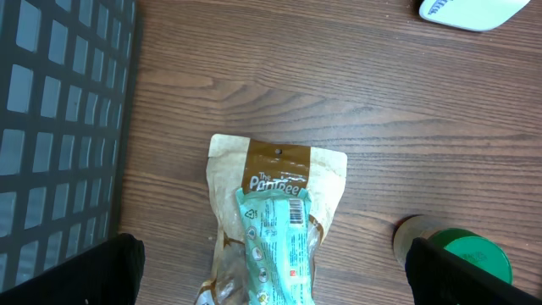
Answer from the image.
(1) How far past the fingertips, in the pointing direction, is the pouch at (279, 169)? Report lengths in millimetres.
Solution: 184 millimeters
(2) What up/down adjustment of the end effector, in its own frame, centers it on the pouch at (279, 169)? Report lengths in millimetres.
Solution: 72 millimeters down
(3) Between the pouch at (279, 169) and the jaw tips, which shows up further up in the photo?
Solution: the pouch at (279, 169)
